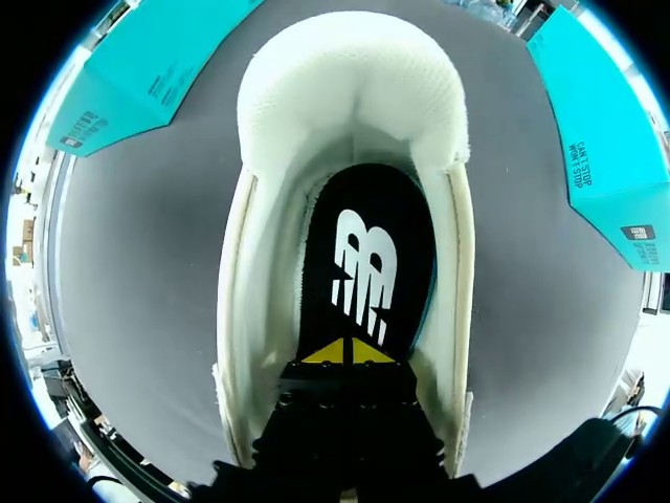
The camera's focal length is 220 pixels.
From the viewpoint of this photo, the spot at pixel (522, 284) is 13.6cm away.
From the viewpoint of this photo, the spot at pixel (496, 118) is 13.2cm away.
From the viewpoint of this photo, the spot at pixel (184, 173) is 13.6cm away.
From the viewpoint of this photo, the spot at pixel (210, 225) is 13.7cm away.
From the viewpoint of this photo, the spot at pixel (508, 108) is 13.1cm away.
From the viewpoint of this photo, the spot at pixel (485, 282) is 13.6cm away.
